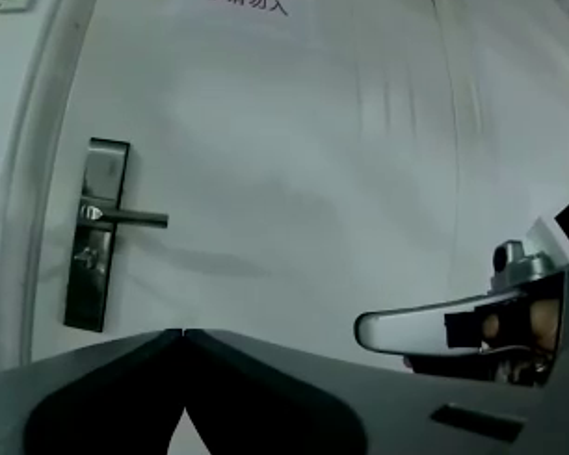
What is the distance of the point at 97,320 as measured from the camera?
386 mm

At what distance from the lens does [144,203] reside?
41.6cm

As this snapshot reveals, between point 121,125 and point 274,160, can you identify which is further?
point 274,160

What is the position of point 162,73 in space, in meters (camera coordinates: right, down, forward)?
(-0.200, -0.276, 0.418)

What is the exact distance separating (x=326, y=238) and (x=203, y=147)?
0.912 ft

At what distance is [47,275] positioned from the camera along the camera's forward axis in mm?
351

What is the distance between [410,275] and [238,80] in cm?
52.8

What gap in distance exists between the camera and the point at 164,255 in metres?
0.433

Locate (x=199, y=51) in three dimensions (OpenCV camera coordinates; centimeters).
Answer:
(-13.6, -32.8, 44.3)

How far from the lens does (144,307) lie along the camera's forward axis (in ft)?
1.384

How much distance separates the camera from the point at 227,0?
0.461 m

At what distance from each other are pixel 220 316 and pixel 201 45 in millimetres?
497

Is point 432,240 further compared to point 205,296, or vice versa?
point 432,240

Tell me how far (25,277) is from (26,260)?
3.1 cm

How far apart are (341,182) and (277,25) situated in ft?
1.128

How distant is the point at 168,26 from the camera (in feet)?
1.367

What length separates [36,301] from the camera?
34.5cm

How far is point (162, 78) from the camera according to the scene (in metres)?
0.418

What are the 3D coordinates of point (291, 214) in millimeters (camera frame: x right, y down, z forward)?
(12, -23, 518)

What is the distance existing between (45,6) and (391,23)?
820mm

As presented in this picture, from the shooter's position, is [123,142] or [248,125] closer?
[123,142]
